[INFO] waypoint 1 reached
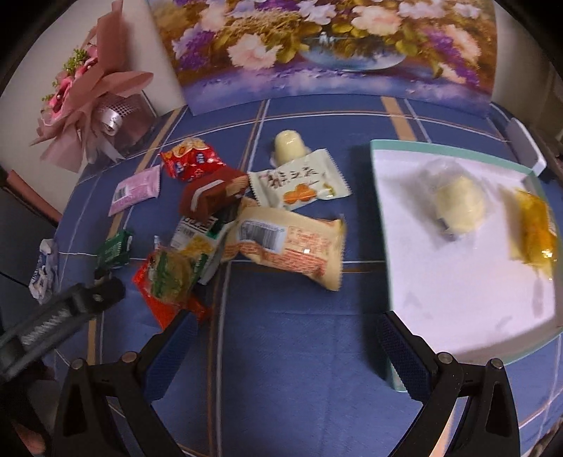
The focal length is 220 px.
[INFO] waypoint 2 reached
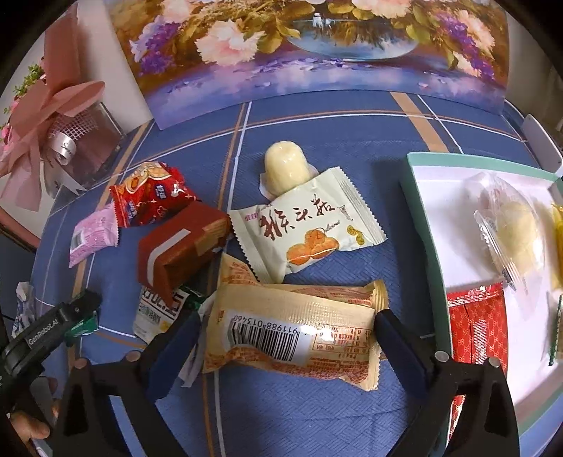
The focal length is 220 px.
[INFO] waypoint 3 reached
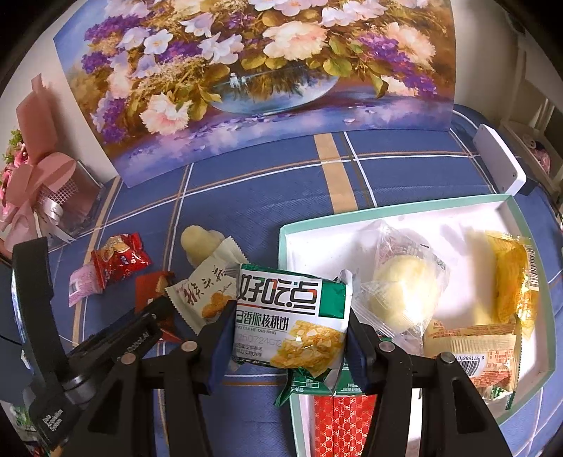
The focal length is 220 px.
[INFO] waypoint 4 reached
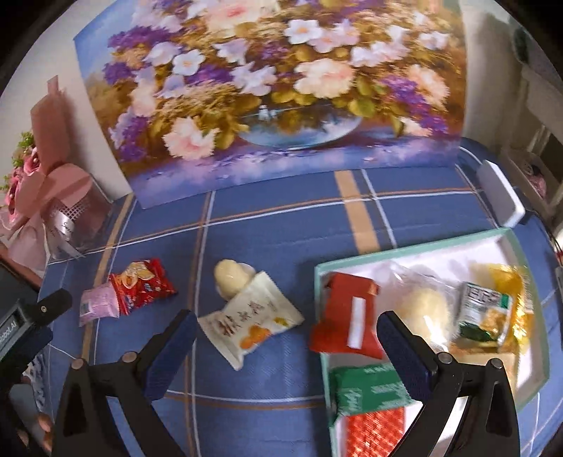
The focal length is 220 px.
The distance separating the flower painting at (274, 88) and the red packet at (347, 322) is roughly 268 mm.
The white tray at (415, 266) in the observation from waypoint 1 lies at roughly 163 mm from the camera.
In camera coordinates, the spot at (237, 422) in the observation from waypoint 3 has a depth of 142 mm.
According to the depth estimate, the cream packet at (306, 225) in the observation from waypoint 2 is 131 mm from the camera.
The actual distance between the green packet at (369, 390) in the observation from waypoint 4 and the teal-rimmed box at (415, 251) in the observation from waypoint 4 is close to 146 mm.
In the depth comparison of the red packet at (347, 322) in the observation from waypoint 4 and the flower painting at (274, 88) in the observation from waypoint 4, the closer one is the red packet.
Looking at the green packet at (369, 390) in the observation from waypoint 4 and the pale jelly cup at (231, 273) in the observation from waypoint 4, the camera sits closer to the green packet.
